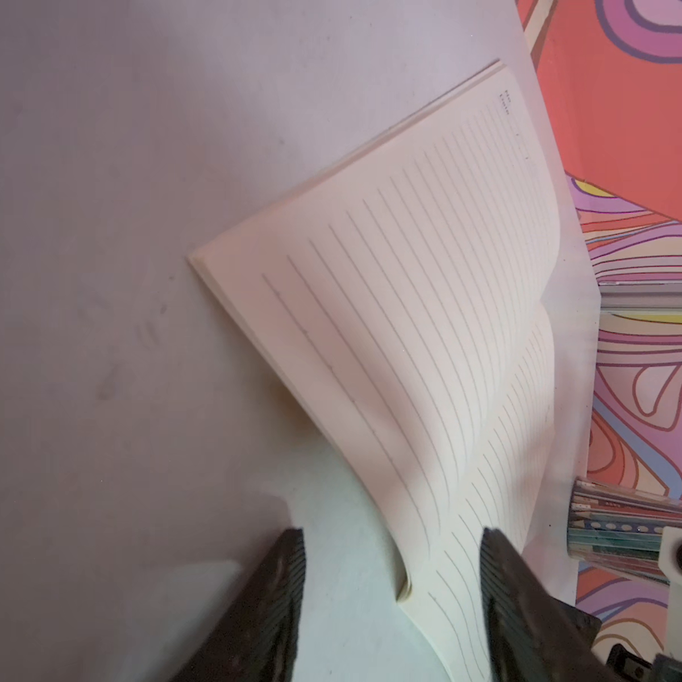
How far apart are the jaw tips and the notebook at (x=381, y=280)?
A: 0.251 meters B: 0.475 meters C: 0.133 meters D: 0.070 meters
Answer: D
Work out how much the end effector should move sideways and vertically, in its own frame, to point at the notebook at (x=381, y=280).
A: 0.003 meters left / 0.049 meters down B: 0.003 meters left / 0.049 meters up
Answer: B
